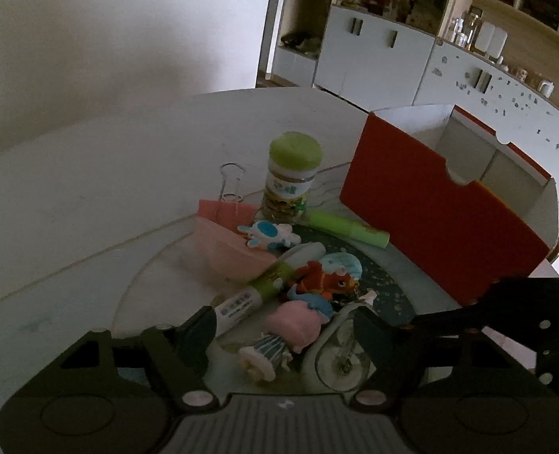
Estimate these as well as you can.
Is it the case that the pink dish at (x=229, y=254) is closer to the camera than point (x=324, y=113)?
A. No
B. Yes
B
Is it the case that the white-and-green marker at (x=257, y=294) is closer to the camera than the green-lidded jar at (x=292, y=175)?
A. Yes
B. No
A
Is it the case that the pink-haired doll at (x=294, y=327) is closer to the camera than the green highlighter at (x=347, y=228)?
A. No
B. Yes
B
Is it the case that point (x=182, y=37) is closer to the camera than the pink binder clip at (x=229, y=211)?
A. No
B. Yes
A
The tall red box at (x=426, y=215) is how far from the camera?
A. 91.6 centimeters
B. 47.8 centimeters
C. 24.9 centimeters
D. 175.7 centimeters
C
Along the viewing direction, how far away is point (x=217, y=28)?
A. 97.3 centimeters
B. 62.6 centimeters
A
